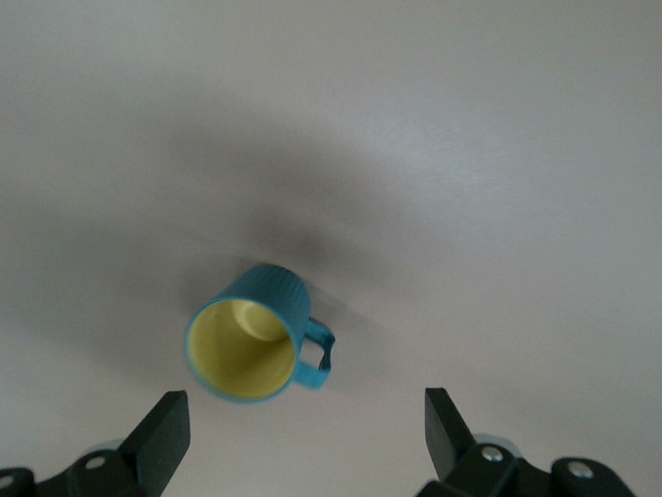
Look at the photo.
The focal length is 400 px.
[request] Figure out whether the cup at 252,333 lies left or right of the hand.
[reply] left
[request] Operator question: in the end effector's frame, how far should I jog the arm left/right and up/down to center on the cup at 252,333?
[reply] 61 millimeters left and 40 millimeters down.
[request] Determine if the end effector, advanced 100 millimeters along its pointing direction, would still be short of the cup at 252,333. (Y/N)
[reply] Y.
